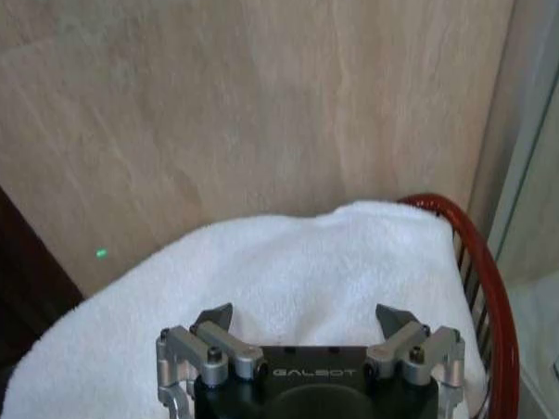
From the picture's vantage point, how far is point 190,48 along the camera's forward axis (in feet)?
0.751

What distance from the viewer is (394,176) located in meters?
0.323

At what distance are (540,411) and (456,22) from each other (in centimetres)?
38.7

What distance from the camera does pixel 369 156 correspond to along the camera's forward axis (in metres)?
0.304

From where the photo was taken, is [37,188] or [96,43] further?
[37,188]

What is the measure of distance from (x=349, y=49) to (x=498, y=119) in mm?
180

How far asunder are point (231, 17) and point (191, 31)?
0.031 metres

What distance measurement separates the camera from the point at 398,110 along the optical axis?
0.285 meters

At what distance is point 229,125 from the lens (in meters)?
0.263

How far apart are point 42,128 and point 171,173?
3.87 inches

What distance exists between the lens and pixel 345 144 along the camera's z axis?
0.293m

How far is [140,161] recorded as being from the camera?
10.43 inches

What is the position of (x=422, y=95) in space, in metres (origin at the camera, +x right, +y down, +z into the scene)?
(0.140, -0.083, 0.282)

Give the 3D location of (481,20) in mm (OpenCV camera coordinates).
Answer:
(181, -126, 256)

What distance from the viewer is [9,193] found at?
25.7 centimetres

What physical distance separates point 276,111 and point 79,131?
0.162 metres

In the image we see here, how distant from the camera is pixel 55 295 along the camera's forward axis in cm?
30.4

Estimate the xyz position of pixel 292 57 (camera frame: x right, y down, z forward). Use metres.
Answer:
(0.011, -0.094, 0.245)

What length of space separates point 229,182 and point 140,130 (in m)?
0.084

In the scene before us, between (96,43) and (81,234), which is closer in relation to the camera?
(96,43)

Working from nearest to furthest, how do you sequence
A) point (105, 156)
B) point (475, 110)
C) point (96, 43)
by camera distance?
point (96, 43)
point (105, 156)
point (475, 110)

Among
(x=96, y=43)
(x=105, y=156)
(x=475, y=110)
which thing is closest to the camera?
(x=96, y=43)
